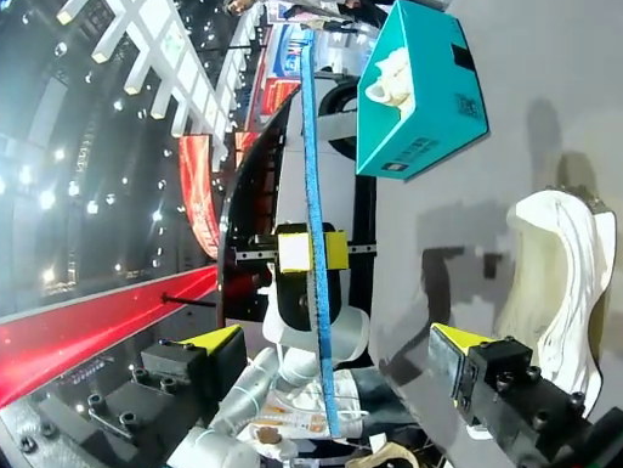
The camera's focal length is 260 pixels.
Operator: How far is the surface at [191, 319] from where the picture was taken?
Robot: 5.98m
Operator: distance from the surface at [481, 196] to the surface at [428, 405]?
Robot: 0.45m
Operator: Looking at this photo, what's the depth of the surface at [428, 405]?
Robot: 0.43m
Operator: 5m — is the surface at [261, 193] closer than that to the camera?
Robot: Yes
Operator: Would the surface at [199, 35] be farther from the viewpoint than the surface at [481, 196]?
Robot: Yes
Operator: Say the depth of the surface at [328, 92].
Robot: 2.64m
Operator: What's the distance between the surface at [191, 319] and the surface at [328, 92]?
Robot: 6.08m
